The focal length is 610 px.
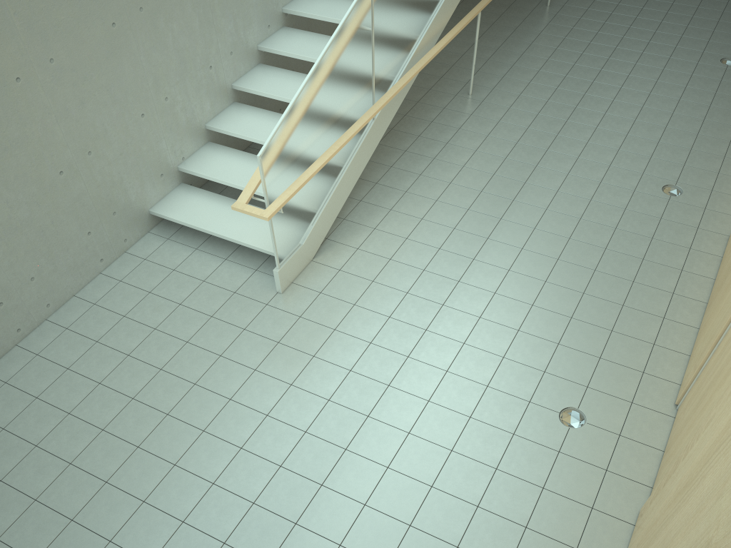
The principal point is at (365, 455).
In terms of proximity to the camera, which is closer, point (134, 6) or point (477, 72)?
point (134, 6)

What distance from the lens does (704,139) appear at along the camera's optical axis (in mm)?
6233

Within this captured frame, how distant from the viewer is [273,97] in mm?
5689

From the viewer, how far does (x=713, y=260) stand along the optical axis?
516 cm

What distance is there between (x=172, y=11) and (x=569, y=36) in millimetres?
5240

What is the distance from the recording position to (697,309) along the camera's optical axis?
484 cm

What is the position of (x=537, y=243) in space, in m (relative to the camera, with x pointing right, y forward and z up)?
(1.52, 5.35, 1.87)

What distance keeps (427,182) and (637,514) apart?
12.7 ft

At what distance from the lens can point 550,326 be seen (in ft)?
15.6

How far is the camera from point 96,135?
4.72 metres

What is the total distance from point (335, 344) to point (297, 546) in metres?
1.73

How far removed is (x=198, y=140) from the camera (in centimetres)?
570

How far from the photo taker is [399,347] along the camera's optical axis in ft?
15.3

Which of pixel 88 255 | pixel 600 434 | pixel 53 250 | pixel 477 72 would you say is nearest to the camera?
pixel 600 434

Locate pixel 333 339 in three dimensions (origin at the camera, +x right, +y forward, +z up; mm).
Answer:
(-249, 4747, 910)

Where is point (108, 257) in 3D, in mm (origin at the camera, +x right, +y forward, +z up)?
(-2242, 5283, 1721)

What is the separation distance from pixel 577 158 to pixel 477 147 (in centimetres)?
101

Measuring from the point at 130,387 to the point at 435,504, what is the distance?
2.42m

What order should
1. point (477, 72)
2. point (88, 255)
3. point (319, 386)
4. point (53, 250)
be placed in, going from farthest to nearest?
point (477, 72)
point (88, 255)
point (53, 250)
point (319, 386)

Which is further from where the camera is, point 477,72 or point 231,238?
point 477,72

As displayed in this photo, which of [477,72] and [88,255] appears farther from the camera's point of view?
[477,72]

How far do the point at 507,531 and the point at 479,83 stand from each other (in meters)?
5.80

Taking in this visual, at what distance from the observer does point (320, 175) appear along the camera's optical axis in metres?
4.92
